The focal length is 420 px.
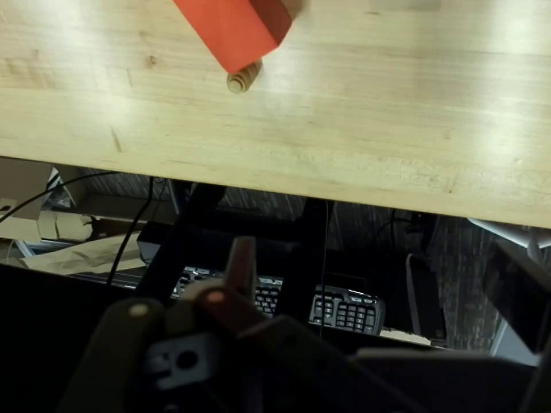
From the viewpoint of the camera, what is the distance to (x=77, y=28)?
0.295 metres

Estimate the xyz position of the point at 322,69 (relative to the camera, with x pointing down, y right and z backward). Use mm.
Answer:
(-87, 30, -267)

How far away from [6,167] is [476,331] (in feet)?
7.939

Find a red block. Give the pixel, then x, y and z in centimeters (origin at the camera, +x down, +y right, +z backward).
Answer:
[236,29], at (-9.3, -2.1, -22.3)

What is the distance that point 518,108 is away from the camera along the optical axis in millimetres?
250

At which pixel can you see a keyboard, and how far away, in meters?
(349, 309), 0.868 meters

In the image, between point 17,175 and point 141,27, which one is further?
point 17,175

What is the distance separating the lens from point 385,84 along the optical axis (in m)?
0.263

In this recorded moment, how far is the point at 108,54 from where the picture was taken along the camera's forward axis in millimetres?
303

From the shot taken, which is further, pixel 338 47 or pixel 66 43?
pixel 66 43

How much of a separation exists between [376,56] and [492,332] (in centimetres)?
224.9

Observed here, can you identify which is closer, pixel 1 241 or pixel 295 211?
pixel 295 211

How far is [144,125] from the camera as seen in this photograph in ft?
1.113

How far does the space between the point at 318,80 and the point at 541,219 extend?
19.3 cm

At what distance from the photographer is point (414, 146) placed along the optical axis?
28.8 cm

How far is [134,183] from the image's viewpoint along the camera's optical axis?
80.43 inches

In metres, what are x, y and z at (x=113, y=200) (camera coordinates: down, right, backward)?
(-0.030, -0.794, -2.112)

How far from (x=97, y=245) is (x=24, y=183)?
0.412 meters

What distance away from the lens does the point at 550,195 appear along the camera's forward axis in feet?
0.936
